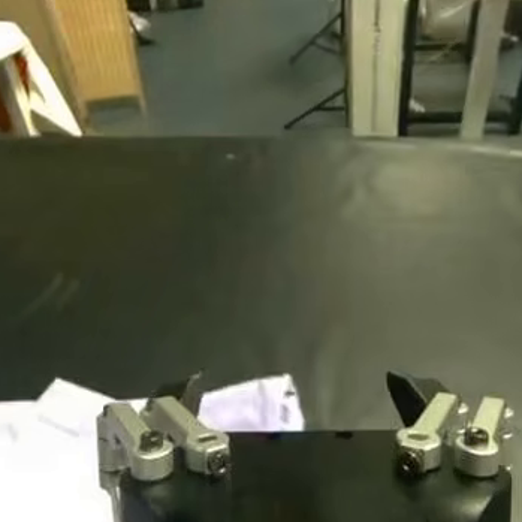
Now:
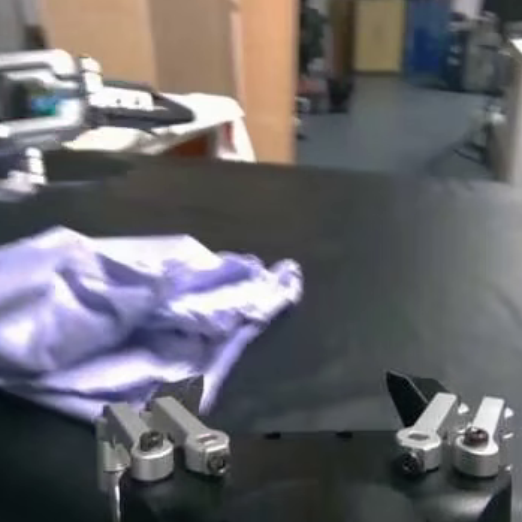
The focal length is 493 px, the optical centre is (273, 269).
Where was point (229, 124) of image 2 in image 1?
[20, 57]
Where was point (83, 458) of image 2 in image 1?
out of view
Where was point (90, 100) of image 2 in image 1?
out of view
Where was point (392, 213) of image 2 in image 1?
[161, 209]
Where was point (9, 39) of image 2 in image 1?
out of view
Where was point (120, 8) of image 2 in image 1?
out of view
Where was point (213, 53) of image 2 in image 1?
out of view
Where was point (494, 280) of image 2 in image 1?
[265, 320]
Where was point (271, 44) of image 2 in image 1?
out of view
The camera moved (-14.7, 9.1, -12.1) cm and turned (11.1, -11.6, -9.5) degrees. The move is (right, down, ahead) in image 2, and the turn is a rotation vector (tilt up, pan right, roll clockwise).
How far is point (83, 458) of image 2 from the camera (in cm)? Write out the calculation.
Same point in image 1: out of view, so can't triangulate
Depth by eye ≈ 28.1 cm
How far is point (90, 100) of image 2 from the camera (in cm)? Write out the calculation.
Same point in image 1: out of view, so can't triangulate
Depth by eye ≈ 21.7 cm
